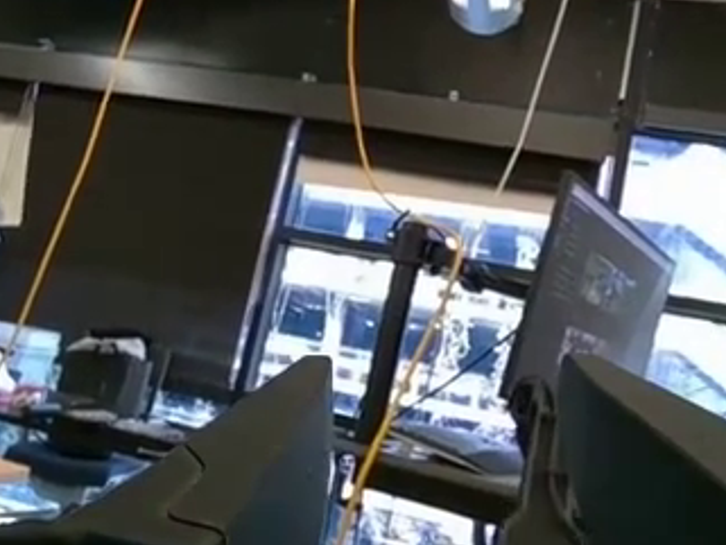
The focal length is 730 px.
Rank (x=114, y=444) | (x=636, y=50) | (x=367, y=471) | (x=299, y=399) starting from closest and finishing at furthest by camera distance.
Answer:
(x=299, y=399), (x=367, y=471), (x=114, y=444), (x=636, y=50)

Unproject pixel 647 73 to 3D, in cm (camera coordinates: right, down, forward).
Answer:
(127.9, -89.4, 325.8)

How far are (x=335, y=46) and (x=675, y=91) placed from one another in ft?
5.163

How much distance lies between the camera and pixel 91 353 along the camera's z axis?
11.068ft

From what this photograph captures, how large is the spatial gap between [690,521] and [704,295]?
11.352 ft

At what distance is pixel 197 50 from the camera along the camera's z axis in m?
3.630

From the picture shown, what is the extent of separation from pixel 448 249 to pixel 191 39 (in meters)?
2.673

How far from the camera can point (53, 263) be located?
351.2cm

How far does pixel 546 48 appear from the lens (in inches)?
132.17

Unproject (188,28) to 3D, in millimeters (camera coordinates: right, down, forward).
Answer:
(-876, -1229, 3661)

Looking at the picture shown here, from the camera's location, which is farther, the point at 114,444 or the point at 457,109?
the point at 457,109

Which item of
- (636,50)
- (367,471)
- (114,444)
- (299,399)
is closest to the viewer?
(299,399)

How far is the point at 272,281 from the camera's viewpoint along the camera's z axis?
11.336 ft

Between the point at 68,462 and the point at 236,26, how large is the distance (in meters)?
2.263

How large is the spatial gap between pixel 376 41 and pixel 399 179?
2.293 ft

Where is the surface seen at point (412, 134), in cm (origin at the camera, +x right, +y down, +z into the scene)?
(23.0, -64.0, 339.2)

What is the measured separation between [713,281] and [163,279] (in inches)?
97.62

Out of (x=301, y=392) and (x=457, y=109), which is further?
(x=457, y=109)

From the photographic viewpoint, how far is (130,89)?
3594 mm

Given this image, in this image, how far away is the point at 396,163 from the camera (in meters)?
3.392

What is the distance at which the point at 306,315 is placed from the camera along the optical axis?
3.420 metres

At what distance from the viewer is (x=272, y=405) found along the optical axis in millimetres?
85

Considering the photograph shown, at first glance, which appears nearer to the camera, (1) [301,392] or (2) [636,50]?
(1) [301,392]
